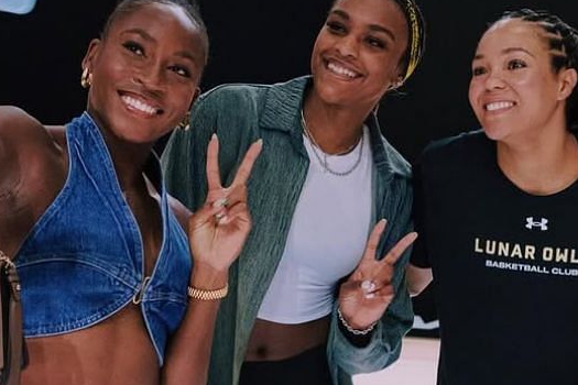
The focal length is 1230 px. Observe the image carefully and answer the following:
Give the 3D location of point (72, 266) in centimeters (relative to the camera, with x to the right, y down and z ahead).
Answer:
(-32, 11, 186)

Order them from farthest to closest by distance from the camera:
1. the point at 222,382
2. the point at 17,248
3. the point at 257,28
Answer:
the point at 257,28 > the point at 222,382 > the point at 17,248

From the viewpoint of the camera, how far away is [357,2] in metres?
2.53

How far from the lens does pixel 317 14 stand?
9.75 meters

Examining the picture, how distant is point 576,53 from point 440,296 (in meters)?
0.53

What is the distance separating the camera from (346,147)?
258 cm

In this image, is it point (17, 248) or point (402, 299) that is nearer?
point (17, 248)

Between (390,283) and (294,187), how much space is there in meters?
0.28

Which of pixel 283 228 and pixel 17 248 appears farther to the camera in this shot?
pixel 283 228

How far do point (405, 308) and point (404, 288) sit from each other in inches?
2.1

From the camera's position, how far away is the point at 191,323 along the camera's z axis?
2003 mm

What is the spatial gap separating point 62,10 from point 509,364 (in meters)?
8.59

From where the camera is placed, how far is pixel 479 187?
2319 mm

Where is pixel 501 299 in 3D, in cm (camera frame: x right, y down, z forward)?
(39, 20, 227)

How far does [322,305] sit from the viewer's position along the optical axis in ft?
8.30

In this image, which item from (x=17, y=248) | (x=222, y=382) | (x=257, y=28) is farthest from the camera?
(x=257, y=28)

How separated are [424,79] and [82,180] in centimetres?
724

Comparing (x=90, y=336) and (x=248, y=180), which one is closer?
(x=90, y=336)

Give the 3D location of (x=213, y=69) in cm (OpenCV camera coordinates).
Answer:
(-60, -98, 999)

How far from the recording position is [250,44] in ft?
32.3

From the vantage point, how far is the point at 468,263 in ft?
7.57

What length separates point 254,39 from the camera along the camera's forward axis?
9835mm

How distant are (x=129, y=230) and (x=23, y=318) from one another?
0.69 feet
